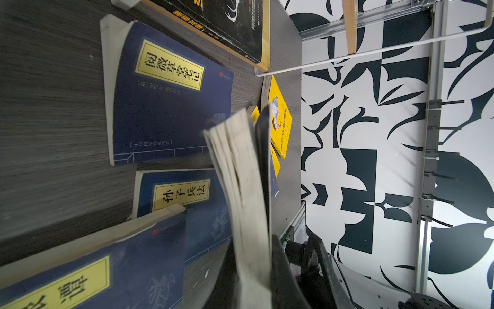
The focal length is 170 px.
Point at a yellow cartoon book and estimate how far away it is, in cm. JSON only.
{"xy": [282, 117], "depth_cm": 52.9}
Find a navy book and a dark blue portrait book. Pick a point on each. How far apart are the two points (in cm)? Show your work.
Navy book: pixel (121, 267), depth ≈ 16.4 cm
Dark blue portrait book: pixel (168, 89), depth ≈ 20.5 cm
Gap in the image plane ≈ 17.3 cm
Depth gap = 20.5 − 16.4 = 4.1 cm
Straight-line distance = √(gap in the image plane² + depth gap²) = √(17.3² + 4.1²) = 17.8 cm
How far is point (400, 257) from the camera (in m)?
0.687
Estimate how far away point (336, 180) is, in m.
0.781
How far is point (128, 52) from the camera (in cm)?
15.4
